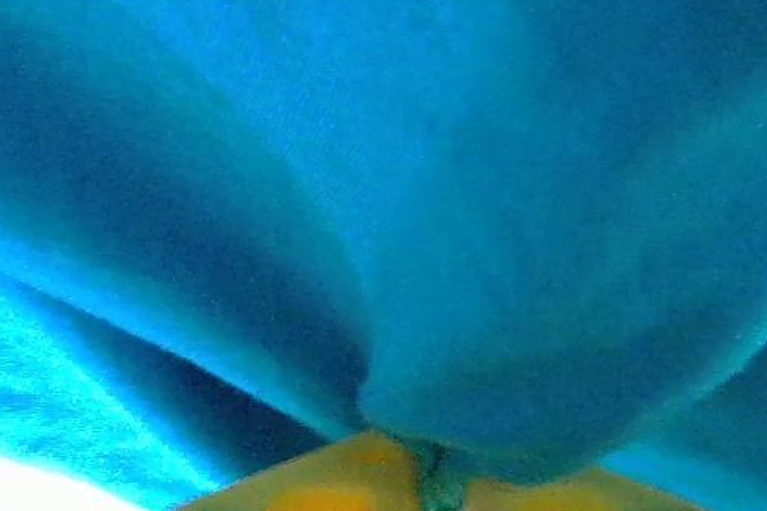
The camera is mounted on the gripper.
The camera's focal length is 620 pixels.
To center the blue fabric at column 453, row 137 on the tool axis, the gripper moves 0.00 m to the right and 0.05 m up.
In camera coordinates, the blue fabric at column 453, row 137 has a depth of 0.08 m.
